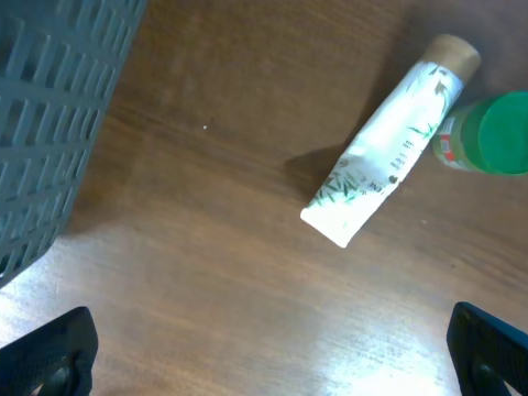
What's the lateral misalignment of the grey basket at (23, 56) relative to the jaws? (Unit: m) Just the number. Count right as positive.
-0.125

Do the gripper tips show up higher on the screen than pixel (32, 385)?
yes

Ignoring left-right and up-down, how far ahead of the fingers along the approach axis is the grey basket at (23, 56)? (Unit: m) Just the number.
0.119

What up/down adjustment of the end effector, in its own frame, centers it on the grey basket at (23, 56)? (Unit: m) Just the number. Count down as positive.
-0.058

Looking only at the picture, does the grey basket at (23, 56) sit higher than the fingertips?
yes

